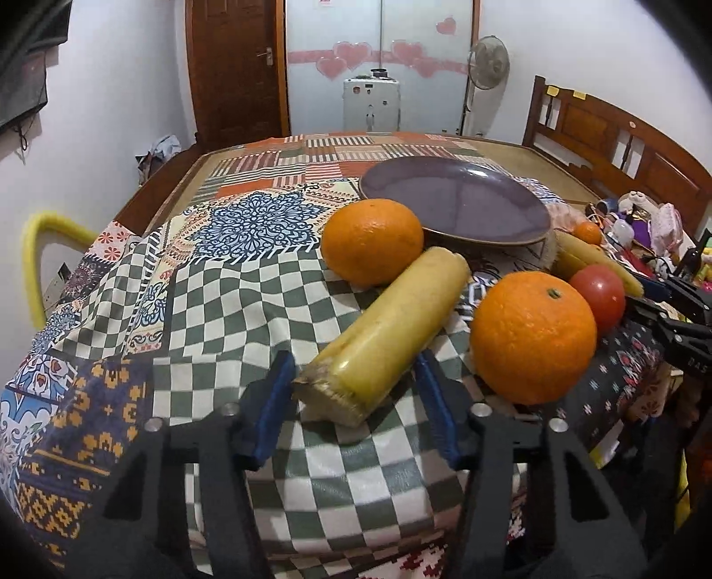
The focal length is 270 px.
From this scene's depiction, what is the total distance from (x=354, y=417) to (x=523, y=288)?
0.295 feet

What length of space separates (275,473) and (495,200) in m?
0.303

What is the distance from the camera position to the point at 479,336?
113 millimetres

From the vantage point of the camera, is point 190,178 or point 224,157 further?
point 224,157

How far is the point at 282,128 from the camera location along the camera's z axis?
1759mm

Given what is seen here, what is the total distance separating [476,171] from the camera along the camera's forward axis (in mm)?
294

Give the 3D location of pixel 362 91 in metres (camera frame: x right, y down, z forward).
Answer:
(0.036, -1.234, 1.408)

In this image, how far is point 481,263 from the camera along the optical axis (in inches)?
7.78

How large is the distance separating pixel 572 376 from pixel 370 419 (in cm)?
9.5

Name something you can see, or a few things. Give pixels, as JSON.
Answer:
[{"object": "tomato", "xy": [598, 295]}, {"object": "fan", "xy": [487, 62]}, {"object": "wooden headboard", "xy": [623, 147]}]

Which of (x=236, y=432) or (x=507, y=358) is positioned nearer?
(x=236, y=432)

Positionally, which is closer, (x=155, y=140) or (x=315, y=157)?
(x=315, y=157)

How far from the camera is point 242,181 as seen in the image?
2.530 ft

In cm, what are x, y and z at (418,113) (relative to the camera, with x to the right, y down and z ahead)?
(49.9, -140.3, 184.5)

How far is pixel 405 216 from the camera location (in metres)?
0.161

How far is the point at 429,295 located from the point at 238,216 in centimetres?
21.5

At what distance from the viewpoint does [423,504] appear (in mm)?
84

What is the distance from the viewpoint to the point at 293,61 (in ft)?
4.680
